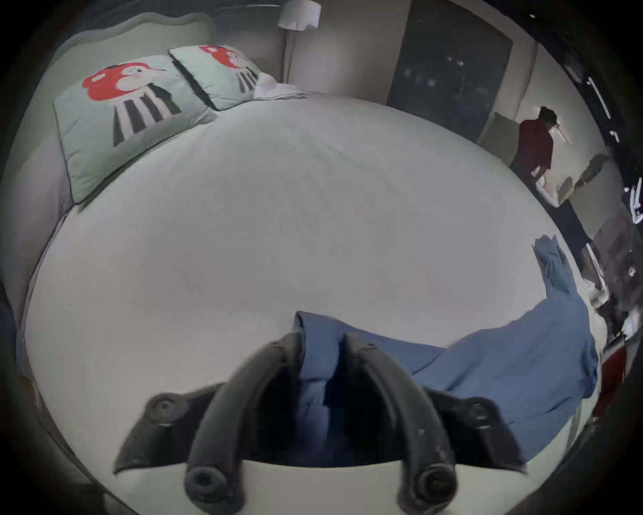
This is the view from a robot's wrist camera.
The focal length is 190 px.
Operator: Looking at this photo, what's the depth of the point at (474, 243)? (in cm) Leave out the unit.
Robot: 19.0
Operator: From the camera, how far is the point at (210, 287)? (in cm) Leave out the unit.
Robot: 12.3
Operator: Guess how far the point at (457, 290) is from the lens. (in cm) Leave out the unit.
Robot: 14.8
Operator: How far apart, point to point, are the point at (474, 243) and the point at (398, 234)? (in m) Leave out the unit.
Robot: 0.118
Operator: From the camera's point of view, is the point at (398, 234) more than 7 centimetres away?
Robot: yes
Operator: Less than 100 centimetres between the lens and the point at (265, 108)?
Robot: yes
